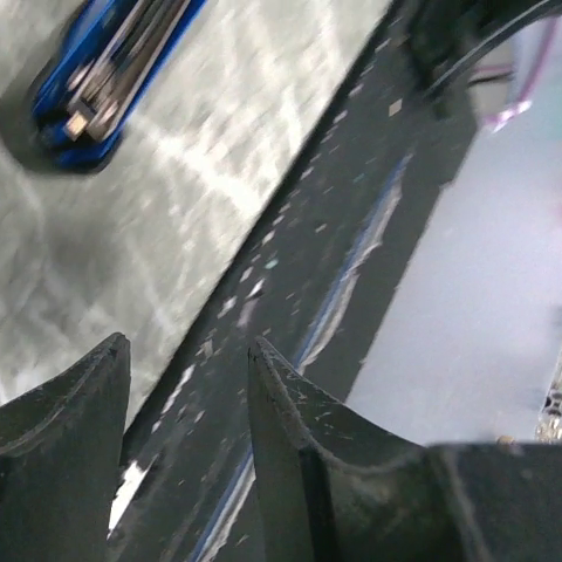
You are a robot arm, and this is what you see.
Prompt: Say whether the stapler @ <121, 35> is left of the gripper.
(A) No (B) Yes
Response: B

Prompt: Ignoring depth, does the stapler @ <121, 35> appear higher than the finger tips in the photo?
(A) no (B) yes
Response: B

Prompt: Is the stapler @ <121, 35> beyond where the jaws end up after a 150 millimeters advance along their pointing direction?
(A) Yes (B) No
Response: B

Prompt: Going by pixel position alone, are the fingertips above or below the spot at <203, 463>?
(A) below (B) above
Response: B

